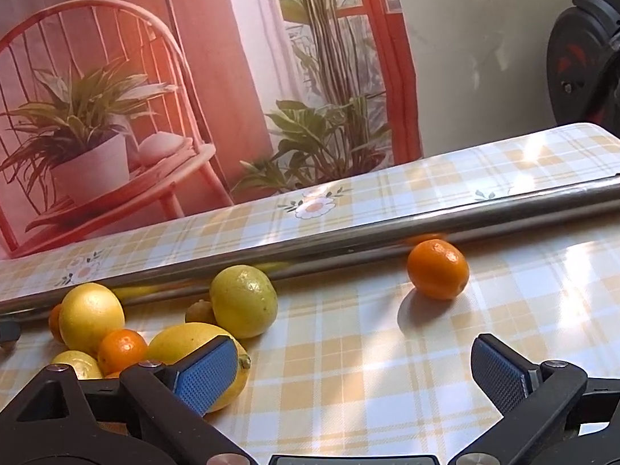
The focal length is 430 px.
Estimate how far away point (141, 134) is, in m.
0.641
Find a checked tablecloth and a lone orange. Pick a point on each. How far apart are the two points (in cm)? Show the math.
Checked tablecloth: pixel (571, 298), depth: about 24.0 cm
Lone orange: pixel (437, 270), depth: about 25.4 cm
Difference in the image plane: about 8.8 cm
Depth difference = 25.4 - 24.0 = 1.4 cm
Straight-line distance = sqrt(difference in the image plane^2 + depth difference^2) = sqrt(8.8^2 + 1.4^2) = 8.9 cm
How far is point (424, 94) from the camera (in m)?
1.291
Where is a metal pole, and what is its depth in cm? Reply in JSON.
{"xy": [316, 241], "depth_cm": 30.4}
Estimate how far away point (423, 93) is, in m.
1.291
